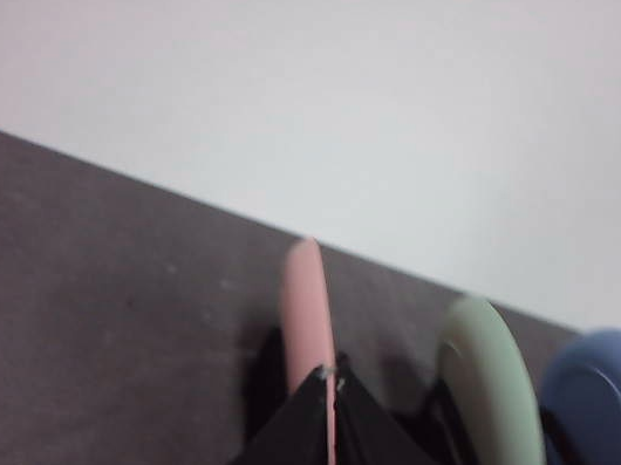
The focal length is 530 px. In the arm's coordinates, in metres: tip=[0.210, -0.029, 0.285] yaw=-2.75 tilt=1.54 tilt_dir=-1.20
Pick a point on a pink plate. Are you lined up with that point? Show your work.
Pink plate: at (307, 327)
Spot straight below the gripper: below the image
Offset right in the image ≈ 0.025 m
Offset up in the image ≈ 0.188 m
Image right, in the arm's axes = (cos(yaw), sin(yaw)) = (cos(-2.75), sin(-2.75)) = (-0.924, -0.382)
Image up, in the arm's axes = (-sin(yaw), cos(yaw)) = (0.382, -0.924)
Move = offset right × image right + offset up × image up = 0.025 × (-0.924, -0.382) + 0.188 × (0.382, -0.924) = (0.049, -0.183) m
Goal = tip + move = (0.210, -0.029) + (0.049, -0.183) = (0.259, -0.212) m
Length of the move = √(0.049² + (-0.183)²) = 0.189 m
Lined up (within 0.02 m)? 0.189 ≥ 0.02, so no
